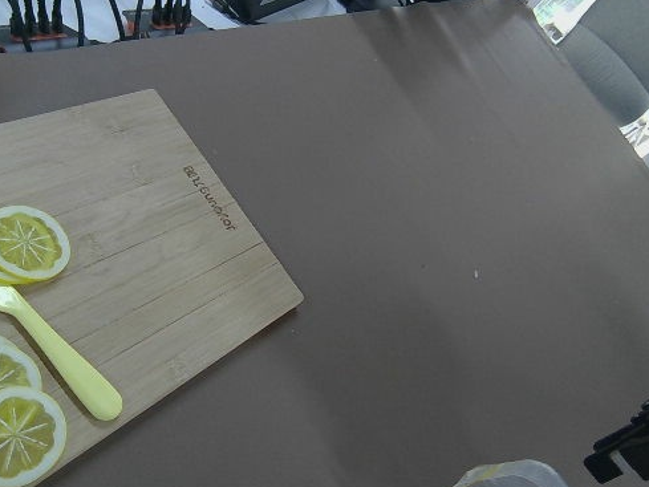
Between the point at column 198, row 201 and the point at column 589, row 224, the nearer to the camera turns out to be the point at column 198, row 201.
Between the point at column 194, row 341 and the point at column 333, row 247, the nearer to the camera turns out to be the point at column 194, row 341.
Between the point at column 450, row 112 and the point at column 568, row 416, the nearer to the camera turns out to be the point at column 568, row 416.
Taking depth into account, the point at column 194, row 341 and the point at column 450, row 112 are 58.0 cm apart.
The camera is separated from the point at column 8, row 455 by 35.1 cm.
